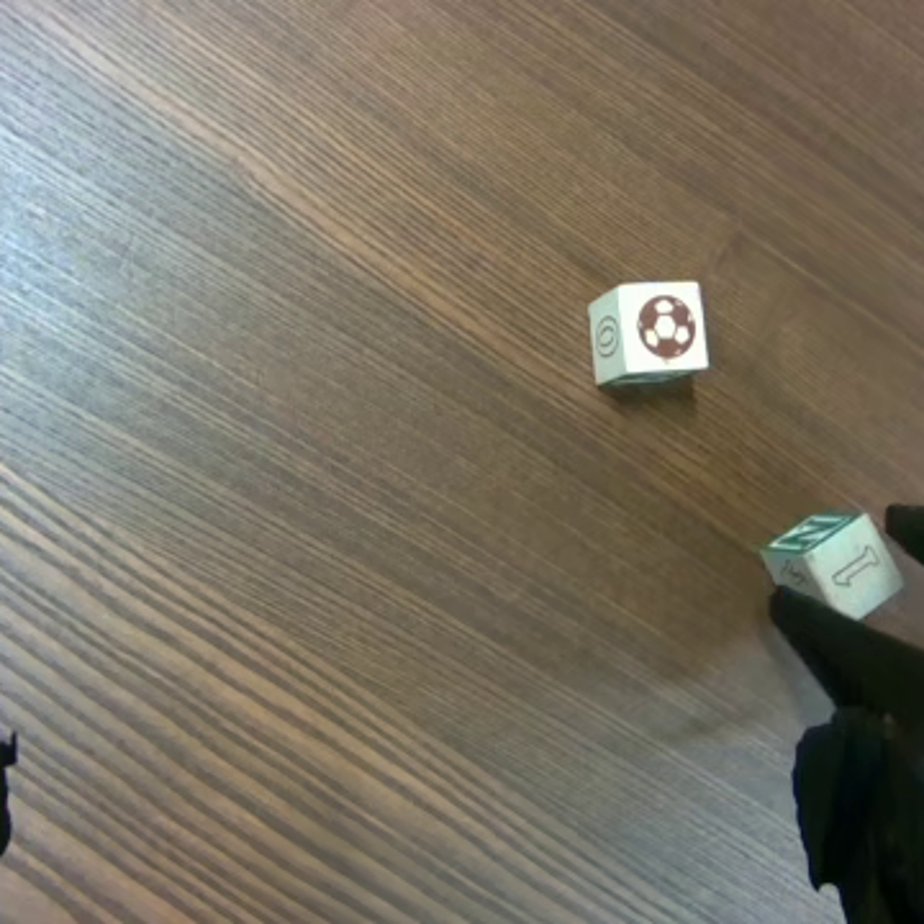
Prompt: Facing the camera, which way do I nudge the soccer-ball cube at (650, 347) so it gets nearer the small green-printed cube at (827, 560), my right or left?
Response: left

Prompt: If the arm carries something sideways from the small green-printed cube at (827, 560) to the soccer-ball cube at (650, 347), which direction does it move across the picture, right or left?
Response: left

